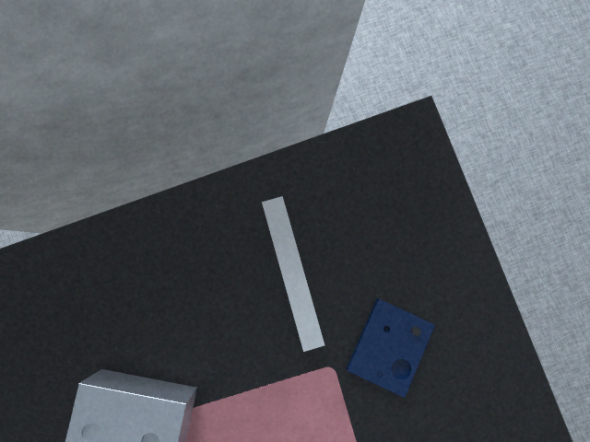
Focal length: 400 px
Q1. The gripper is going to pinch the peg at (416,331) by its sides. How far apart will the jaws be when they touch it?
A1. About 1 cm.

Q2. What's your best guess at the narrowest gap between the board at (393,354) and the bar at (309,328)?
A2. About 4 cm.

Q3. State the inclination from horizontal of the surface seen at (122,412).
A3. About 0 degrees.

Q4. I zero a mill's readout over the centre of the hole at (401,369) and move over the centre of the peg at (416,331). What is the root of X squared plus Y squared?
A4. About 5 cm.

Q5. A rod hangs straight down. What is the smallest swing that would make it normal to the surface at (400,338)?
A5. About 0 degrees.

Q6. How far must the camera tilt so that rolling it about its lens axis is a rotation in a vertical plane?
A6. About 85 degrees.

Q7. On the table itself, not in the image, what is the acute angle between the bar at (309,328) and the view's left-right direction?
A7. About 74 degrees.

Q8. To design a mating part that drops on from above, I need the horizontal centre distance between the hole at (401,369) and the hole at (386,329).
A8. About 5 cm.

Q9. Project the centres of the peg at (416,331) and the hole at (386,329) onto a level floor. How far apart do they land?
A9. About 4 cm.

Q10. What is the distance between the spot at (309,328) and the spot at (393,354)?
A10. About 11 cm.

